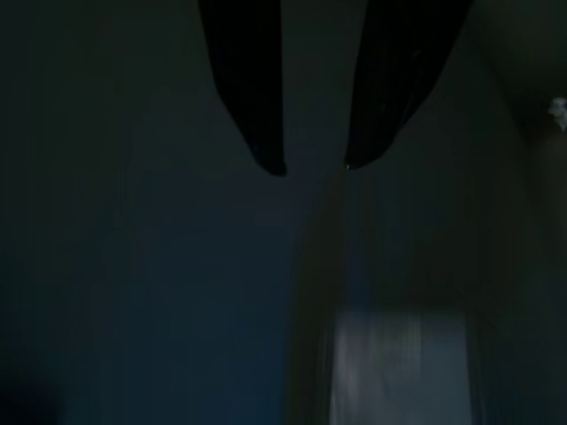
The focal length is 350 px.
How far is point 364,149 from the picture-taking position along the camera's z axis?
0.092 metres
